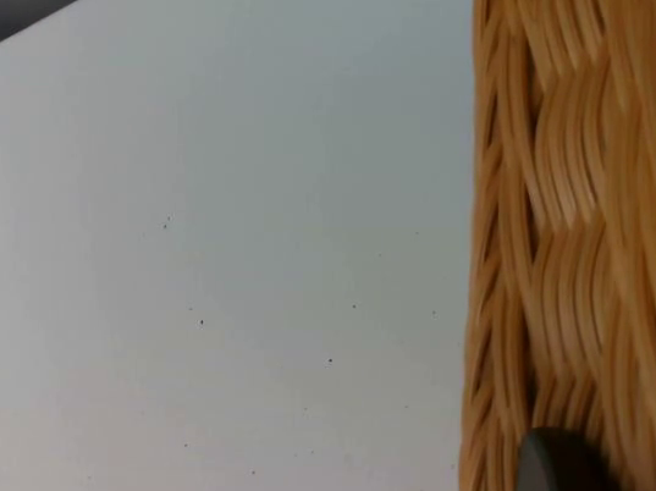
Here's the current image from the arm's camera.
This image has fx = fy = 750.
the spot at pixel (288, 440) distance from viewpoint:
27.3 cm
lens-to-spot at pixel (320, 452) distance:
27.3 cm
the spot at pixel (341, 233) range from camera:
29.6 cm
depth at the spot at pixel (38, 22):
30.2 cm
